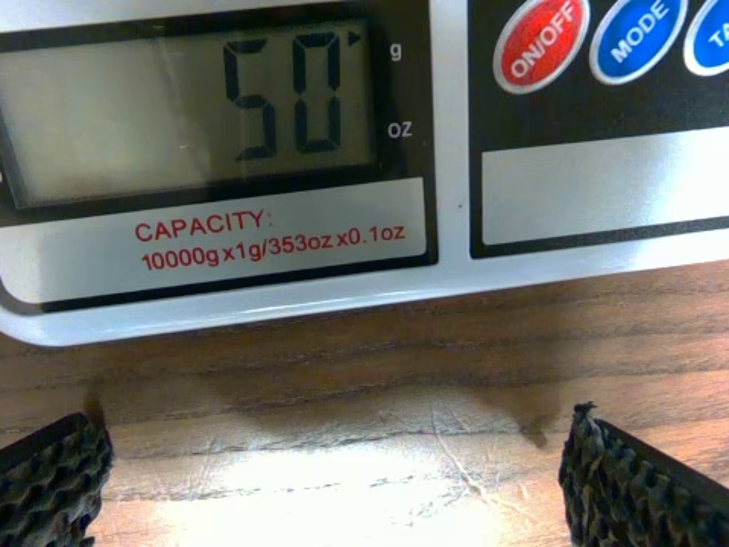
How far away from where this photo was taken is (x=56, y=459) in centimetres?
8.1

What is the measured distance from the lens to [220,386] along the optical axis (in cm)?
9.7

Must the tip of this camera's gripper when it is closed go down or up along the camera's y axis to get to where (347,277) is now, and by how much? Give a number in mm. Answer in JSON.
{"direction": "up", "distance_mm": 33}

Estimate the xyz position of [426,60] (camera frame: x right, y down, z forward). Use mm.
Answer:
(9, -30, 70)

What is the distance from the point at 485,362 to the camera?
0.10 meters

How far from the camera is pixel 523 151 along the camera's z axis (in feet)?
0.25

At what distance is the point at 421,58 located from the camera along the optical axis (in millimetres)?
70

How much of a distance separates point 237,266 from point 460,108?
1.61 inches

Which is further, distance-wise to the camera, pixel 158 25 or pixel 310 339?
pixel 310 339

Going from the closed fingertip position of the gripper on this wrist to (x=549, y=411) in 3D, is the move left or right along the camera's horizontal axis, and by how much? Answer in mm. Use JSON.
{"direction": "right", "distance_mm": 46}

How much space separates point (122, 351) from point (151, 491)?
0.03m

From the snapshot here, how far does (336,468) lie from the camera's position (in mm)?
104

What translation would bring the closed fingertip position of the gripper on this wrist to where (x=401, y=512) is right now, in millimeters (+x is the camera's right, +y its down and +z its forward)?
(14, 19, 14)

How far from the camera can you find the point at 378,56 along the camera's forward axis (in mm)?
69

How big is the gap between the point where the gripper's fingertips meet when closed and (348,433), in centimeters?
0.8

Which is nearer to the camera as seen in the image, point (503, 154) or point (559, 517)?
point (503, 154)

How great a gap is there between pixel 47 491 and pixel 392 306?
68 millimetres

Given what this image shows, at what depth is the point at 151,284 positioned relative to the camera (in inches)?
2.92

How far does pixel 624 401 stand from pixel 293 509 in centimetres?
7.6

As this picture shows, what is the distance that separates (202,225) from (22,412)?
58mm

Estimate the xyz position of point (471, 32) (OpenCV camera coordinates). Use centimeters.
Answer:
(1.5, -3.4, 7.0)

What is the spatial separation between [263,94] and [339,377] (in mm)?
57

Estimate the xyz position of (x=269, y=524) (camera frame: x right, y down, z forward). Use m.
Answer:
(-0.021, 0.054, 0.105)

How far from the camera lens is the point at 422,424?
4.13 inches

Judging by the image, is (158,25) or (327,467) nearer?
(158,25)
